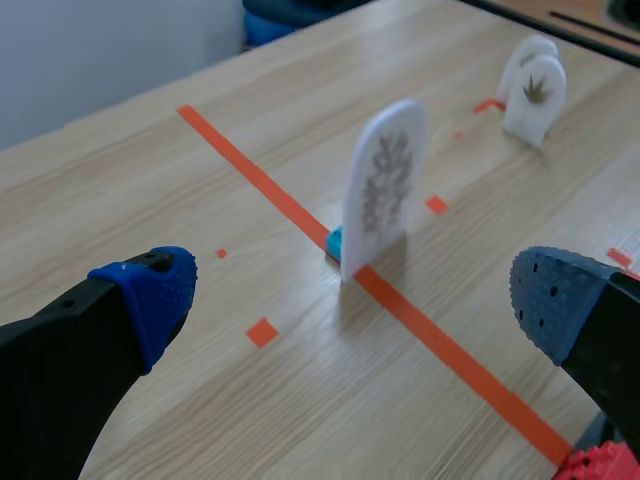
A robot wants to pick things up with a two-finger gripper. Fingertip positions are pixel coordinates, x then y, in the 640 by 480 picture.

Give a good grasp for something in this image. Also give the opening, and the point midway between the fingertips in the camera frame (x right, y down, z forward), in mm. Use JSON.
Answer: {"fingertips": [[346, 179], [428, 121]], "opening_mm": 89, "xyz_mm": [46, -70, 274]}

